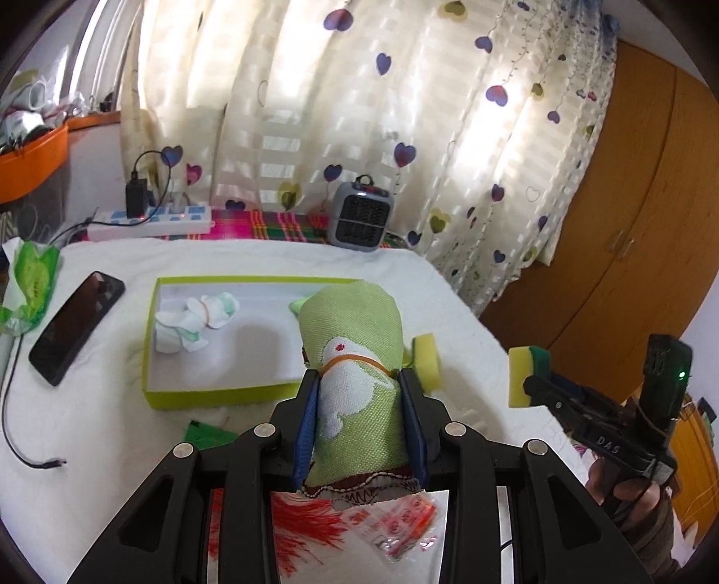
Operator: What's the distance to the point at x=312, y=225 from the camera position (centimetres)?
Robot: The depth is 59 centimetres.
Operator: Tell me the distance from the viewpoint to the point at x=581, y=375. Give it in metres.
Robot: The depth is 0.78 metres.
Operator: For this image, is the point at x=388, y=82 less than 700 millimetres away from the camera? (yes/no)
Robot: Yes.
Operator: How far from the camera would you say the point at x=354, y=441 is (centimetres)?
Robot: That's 8 centimetres.
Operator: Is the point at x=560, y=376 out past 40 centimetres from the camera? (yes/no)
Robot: No.
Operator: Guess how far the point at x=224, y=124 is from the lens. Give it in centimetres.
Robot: Maybe 38 centimetres.
